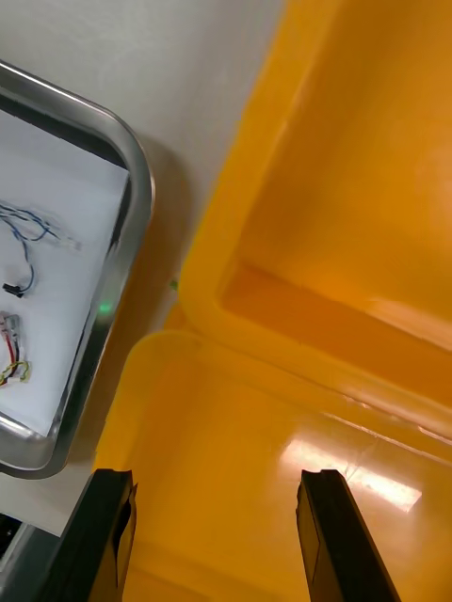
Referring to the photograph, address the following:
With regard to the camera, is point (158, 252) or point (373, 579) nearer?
point (373, 579)

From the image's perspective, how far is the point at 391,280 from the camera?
21.1 cm

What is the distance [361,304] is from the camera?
0.714 ft

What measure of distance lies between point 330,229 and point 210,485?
0.21m

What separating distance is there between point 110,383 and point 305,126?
206mm

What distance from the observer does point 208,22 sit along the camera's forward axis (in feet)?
0.58

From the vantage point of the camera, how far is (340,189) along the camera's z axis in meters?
0.20

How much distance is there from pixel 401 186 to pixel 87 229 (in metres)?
0.17

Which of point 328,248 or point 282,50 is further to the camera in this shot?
point 328,248

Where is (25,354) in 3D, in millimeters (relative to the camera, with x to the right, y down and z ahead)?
(-135, 38, 259)

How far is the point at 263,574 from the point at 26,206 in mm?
344

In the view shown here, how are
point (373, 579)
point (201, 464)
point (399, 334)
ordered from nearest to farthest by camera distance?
point (373, 579)
point (399, 334)
point (201, 464)

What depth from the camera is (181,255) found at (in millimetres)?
223

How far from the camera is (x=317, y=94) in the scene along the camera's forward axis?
0.596 feet

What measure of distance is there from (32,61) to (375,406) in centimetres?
24.3

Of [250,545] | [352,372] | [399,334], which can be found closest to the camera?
[352,372]

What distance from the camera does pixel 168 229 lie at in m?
0.22

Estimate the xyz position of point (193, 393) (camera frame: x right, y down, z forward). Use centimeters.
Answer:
(-1.7, 6.4, 25.6)

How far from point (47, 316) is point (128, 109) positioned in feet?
0.46

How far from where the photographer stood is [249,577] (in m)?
0.32

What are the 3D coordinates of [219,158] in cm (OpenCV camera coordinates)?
(0.1, -7.7, 19.9)

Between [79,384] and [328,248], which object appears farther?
[79,384]

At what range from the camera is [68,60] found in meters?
0.19
